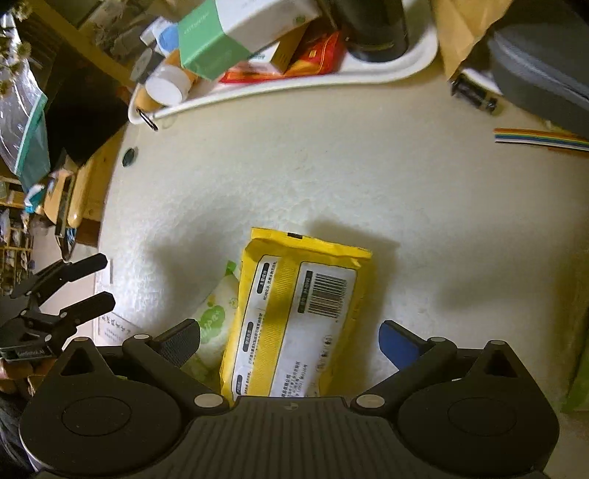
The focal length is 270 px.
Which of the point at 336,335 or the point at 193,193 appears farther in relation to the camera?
the point at 193,193

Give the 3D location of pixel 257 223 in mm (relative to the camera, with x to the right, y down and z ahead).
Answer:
(-29, -28, 239)

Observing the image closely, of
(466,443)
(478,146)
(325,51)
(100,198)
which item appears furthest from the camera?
(100,198)

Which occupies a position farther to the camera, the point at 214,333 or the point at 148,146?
the point at 148,146

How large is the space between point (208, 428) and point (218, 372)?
0.203 meters

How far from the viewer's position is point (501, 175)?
0.155 m

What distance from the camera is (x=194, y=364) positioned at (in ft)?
0.763

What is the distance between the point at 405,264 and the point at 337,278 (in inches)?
2.16

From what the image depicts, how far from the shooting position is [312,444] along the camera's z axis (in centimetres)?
4.4

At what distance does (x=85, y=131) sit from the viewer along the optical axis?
437mm

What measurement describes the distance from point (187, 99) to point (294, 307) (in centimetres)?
27.7

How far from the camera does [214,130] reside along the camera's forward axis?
270mm

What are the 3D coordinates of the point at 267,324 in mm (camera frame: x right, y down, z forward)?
(-15, 42, 166)

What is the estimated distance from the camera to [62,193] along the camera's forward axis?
510 mm

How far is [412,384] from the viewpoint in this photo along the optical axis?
6.3 cm

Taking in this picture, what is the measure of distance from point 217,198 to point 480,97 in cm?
25.3

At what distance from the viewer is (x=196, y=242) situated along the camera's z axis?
0.268 m

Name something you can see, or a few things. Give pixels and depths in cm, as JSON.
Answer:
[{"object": "cream round table", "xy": [295, 176], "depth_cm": 22.6}, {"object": "green-and-white wipes pack", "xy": [215, 321], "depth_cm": 22.4}, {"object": "yellow wipes pack", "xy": [295, 313], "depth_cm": 16.6}]
